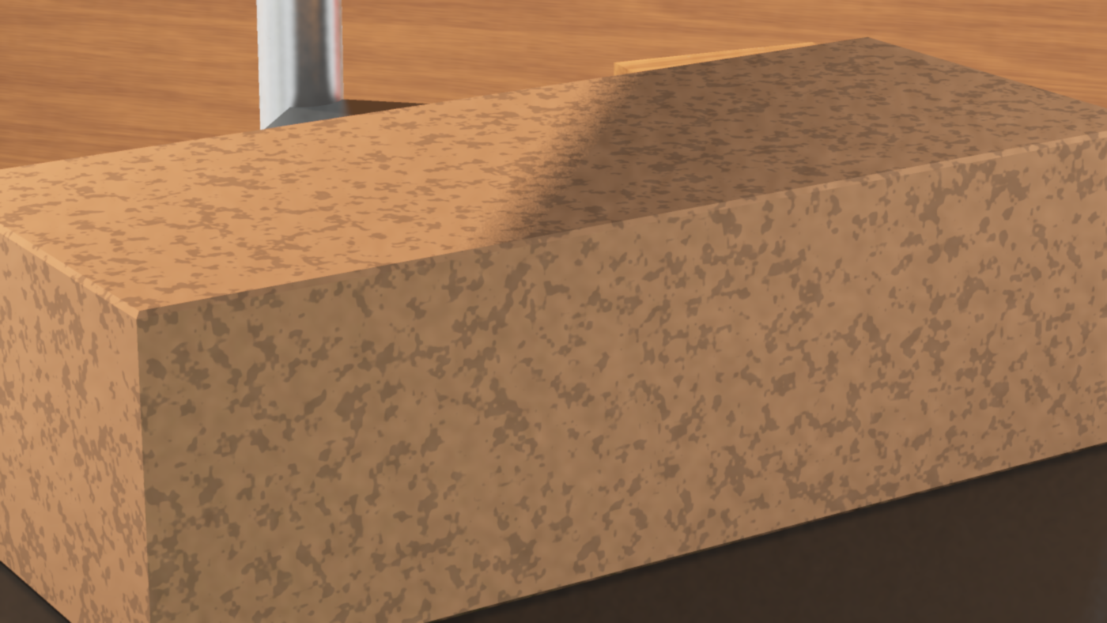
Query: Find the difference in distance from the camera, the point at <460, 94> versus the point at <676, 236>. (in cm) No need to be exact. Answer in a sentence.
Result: Taking the point at <676, 236> as the reference, the point at <460, 94> is farther away by 330 centimeters.
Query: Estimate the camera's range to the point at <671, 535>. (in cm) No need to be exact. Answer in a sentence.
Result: From the viewpoint of this photo, the point at <671, 535> is 42 centimeters away.
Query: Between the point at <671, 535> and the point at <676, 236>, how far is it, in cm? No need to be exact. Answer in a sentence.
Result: The actual distance between the point at <676, 236> and the point at <671, 535> is close to 5 centimeters.
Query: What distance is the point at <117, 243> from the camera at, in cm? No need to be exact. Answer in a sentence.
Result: The camera's distance to the point at <117, 243> comes out to 39 centimeters.
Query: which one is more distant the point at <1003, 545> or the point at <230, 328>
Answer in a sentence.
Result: As for the point at <1003, 545> and the point at <230, 328>, the farther away is the point at <1003, 545>.
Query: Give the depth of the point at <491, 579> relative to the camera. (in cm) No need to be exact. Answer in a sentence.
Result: As far as I can tell, the point at <491, 579> is 41 centimeters from the camera.
